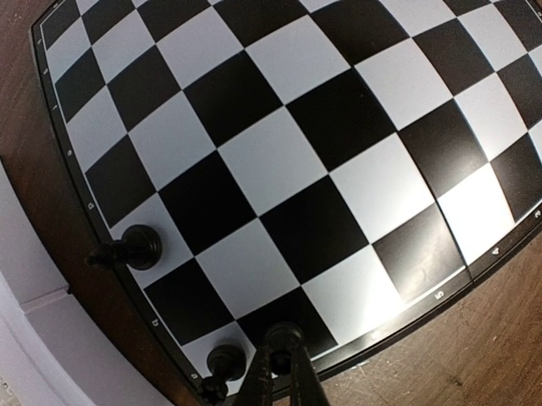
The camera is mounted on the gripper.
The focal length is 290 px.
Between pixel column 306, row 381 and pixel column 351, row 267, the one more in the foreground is pixel column 306, row 381.
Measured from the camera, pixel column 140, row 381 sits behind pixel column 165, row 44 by 2.1 cm.
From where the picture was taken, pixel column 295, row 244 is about 10.8 cm away.
